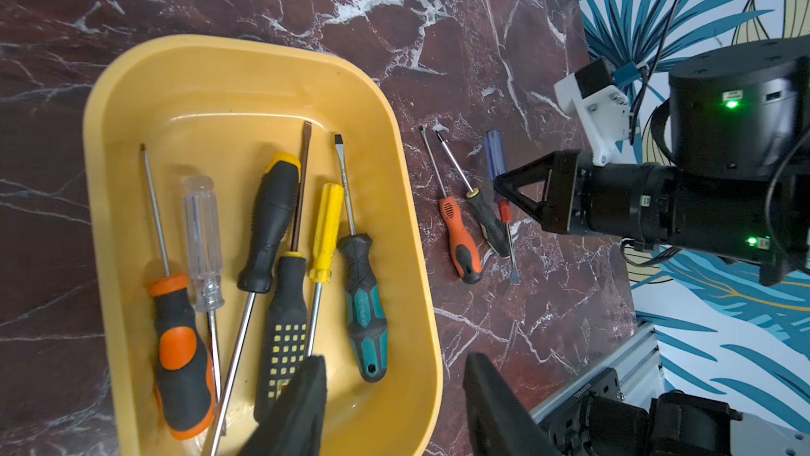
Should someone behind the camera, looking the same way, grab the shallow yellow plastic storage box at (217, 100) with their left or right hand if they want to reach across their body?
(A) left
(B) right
B
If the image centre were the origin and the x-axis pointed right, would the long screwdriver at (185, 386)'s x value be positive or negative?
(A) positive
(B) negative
B
